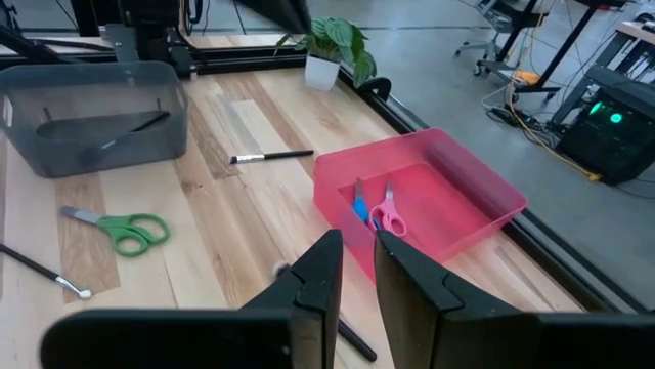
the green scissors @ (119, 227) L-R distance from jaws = Left: 24.7 cm.
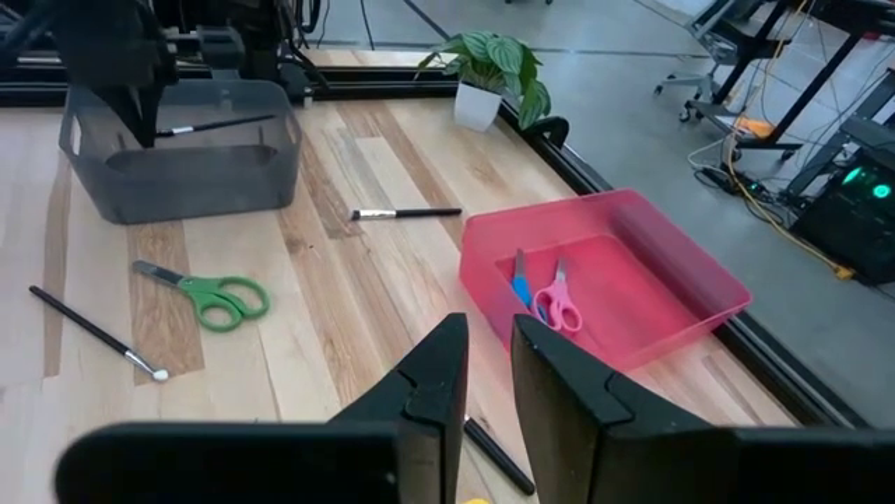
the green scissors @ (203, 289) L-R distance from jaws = Left: 22.4 cm.
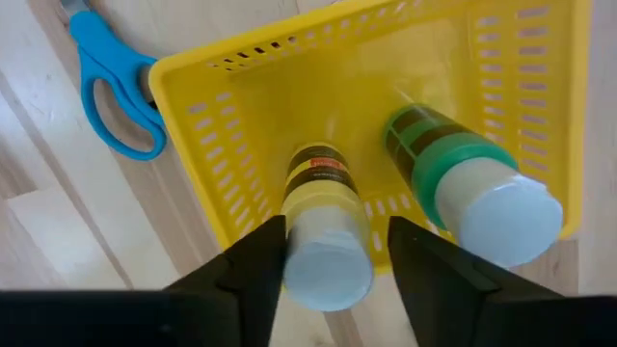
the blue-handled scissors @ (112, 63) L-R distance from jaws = Left: 11.2 cm.
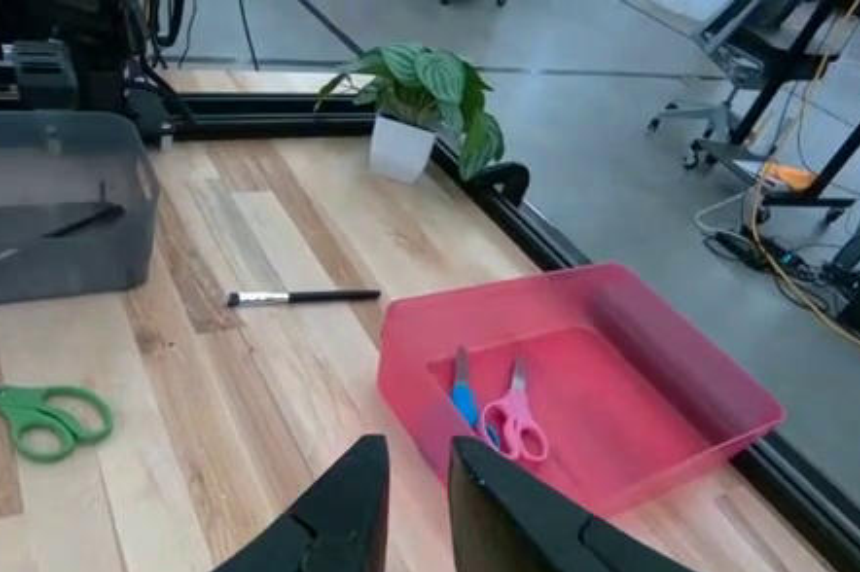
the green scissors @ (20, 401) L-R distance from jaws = Left: 22.4 cm.
